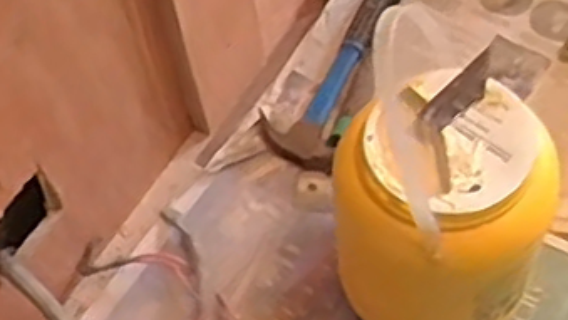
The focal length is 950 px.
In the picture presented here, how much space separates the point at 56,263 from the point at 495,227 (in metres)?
0.378

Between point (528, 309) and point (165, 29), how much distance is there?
0.372 meters

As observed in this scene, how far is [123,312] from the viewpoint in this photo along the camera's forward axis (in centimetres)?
82.8

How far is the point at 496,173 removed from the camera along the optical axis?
1.952ft

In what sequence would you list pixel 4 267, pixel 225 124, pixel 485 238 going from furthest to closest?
pixel 225 124 > pixel 4 267 > pixel 485 238

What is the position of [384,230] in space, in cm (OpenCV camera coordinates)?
(6.5, 4.6, 61.4)

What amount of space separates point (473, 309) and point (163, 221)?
30.6 cm

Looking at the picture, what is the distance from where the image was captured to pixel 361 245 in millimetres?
643

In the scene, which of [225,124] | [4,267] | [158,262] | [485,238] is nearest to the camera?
[485,238]

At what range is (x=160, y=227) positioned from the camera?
840 mm

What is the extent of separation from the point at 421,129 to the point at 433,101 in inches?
0.81

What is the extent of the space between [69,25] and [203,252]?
9.07 inches

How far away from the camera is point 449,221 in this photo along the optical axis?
58.7 centimetres

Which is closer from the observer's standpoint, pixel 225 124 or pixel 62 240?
pixel 62 240

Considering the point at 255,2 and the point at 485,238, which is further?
the point at 255,2

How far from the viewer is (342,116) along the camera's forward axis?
0.869 meters

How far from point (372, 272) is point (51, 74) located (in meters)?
0.265

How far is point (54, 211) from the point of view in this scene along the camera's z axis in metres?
0.768

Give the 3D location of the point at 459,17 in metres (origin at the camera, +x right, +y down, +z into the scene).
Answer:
(0.170, -0.138, 0.914)

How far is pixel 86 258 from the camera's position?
824mm

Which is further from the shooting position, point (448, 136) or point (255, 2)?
point (255, 2)

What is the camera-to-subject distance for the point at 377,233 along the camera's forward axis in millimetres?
622

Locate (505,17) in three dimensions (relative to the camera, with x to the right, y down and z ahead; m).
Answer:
(0.213, -0.137, 0.904)
